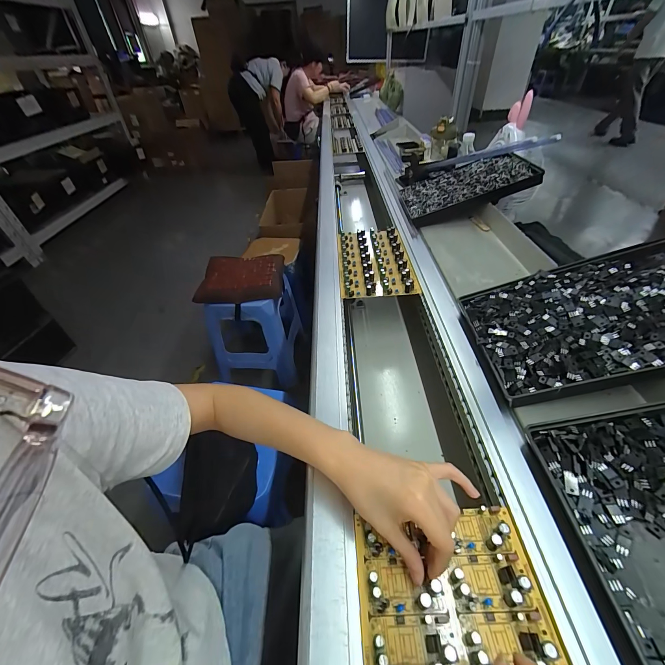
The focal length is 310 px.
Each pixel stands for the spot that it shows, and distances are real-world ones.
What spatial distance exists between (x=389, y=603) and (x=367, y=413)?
0.904ft

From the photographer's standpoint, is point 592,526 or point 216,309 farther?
point 216,309

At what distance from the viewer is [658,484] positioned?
0.27 m

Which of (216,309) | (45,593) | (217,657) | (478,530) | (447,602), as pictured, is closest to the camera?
(45,593)

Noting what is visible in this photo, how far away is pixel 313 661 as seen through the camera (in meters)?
0.23

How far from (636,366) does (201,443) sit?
655mm

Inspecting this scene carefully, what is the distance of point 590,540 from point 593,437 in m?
0.09

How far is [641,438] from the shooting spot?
0.29 metres

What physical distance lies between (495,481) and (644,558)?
0.11 m

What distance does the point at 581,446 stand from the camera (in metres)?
0.30

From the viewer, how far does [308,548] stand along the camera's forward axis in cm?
28.6

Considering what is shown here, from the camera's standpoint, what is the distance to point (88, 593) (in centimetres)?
21.4

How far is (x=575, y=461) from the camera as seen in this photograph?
29.4 centimetres

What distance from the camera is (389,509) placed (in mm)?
256

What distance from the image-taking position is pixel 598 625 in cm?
23.2

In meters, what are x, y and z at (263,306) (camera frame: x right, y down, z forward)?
(-0.248, -0.095, 1.118)

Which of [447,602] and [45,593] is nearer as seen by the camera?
[45,593]

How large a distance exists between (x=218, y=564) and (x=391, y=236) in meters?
0.69

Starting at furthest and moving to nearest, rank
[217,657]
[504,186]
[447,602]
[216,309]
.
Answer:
1. [216,309]
2. [504,186]
3. [217,657]
4. [447,602]

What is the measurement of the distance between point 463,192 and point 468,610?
0.76m

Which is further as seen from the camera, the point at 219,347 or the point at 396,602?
the point at 219,347

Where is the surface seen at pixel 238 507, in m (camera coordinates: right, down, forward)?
(-0.165, 0.307, 0.543)

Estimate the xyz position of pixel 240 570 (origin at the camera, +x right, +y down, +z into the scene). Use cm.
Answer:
(-12.7, 32.9, 42.8)
